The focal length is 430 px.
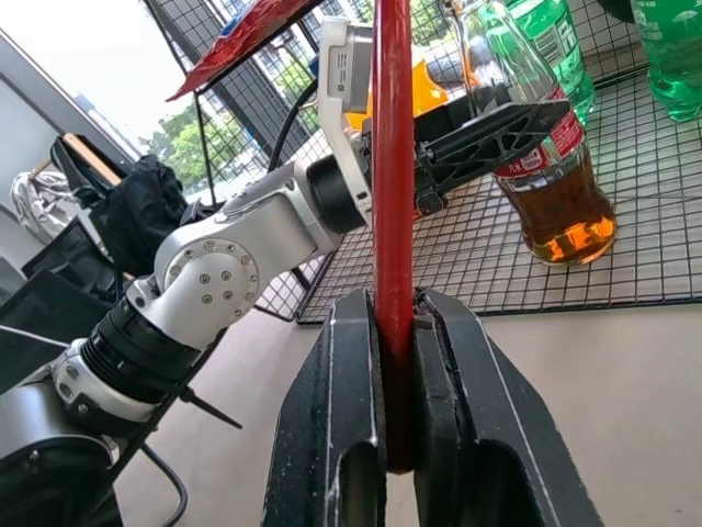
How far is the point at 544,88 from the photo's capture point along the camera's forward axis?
0.217m

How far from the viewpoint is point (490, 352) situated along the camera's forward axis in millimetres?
70

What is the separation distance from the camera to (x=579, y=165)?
0.241m

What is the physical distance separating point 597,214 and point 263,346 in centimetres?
29.7

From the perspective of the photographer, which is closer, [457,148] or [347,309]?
[347,309]

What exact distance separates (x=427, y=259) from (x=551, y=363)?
14.1 centimetres

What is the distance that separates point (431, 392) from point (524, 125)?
7.48 inches

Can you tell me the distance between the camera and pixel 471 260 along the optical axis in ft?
1.061

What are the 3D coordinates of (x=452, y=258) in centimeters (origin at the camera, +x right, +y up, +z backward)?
(8.3, 0.3, -33.6)

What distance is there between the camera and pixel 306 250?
0.263m

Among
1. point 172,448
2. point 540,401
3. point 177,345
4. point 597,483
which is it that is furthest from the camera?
point 172,448

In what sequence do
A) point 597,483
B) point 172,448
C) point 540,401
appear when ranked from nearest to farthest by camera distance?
point 540,401 < point 597,483 < point 172,448

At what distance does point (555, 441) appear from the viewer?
59mm

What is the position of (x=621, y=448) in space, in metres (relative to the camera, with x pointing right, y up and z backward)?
(0.121, -0.081, -0.186)

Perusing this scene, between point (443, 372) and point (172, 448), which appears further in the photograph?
point (172, 448)

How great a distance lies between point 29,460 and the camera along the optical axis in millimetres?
221

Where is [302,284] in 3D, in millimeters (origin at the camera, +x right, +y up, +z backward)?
(-42, -22, -425)

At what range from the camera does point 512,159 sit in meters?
0.226

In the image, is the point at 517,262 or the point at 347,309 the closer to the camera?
the point at 347,309

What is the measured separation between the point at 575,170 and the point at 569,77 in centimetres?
12.9

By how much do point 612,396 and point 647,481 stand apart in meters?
0.039

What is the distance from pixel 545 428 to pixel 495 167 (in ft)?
0.622

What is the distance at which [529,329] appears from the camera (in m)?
0.256
